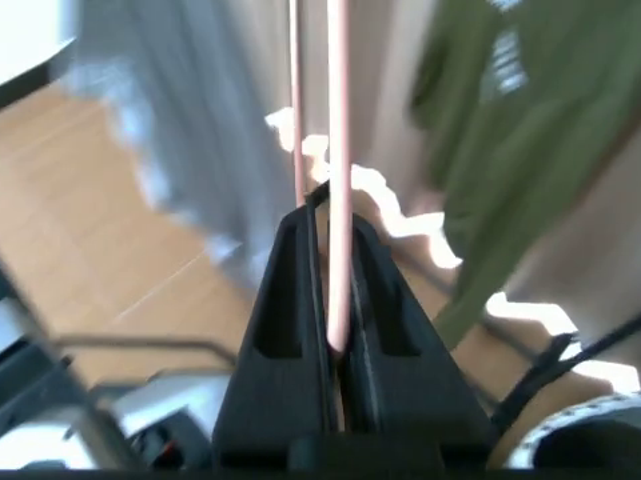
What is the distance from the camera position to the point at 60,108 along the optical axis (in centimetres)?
160.8

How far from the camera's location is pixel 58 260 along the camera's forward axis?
125.0cm

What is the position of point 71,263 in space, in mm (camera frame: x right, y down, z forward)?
(-746, 70, 1246)

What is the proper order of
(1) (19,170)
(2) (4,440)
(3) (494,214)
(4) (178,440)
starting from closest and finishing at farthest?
1. (2) (4,440)
2. (3) (494,214)
3. (4) (178,440)
4. (1) (19,170)

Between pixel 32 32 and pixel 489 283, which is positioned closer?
pixel 489 283

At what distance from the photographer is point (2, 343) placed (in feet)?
1.214

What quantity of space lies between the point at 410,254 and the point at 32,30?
1.650 m

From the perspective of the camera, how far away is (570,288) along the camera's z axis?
3.220ft

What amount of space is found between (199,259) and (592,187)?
958mm

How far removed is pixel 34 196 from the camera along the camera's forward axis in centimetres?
138.6

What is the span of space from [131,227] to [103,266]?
148mm

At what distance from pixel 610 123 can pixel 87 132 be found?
163.4cm

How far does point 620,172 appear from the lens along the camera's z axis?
2.373 feet

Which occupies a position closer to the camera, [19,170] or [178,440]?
[178,440]

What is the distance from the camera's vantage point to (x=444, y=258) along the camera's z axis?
3.880ft

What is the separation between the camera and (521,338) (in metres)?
1.054

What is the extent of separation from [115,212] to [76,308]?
1.092ft

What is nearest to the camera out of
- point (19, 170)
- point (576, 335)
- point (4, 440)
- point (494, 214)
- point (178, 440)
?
point (4, 440)

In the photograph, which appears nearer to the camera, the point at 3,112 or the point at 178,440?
the point at 178,440

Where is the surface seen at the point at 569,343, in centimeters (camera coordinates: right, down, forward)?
(58.1, 24.2, 104.3)

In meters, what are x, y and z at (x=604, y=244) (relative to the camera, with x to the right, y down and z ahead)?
(0.535, 0.009, 0.846)

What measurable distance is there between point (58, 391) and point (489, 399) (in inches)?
35.66

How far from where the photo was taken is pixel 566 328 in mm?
1050
